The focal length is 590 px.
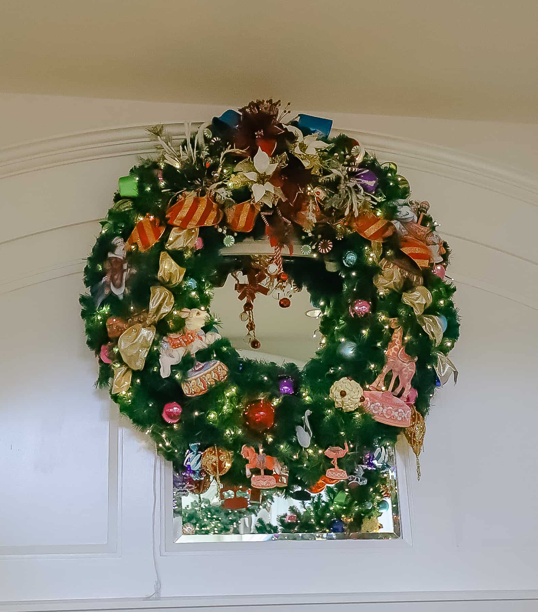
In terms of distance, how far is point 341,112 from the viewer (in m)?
2.09

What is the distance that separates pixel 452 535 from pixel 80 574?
3.57ft

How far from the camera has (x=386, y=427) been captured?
1.65m

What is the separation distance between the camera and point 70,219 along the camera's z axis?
74.6 inches

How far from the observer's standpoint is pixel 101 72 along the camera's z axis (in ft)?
6.07

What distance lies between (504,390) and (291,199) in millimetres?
940

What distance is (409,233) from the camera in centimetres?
179

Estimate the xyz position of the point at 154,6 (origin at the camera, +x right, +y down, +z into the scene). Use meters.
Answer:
(-0.31, -0.81, 1.60)

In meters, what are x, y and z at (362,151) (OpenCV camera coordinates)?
(0.29, -0.48, 1.85)

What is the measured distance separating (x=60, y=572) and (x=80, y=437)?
0.37 metres

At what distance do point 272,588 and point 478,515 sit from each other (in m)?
0.67

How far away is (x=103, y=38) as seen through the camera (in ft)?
5.62

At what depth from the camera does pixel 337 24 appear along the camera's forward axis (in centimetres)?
168

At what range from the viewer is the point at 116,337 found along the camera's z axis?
64.2 inches

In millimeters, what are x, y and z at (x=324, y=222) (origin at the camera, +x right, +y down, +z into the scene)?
(171, -255, 1810)

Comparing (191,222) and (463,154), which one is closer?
(191,222)

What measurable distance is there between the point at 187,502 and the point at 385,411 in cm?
63

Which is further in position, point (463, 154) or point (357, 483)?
point (463, 154)

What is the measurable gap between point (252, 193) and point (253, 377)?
0.54m

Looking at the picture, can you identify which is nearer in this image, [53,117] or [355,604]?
[355,604]

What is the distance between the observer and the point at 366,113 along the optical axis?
2102 millimetres
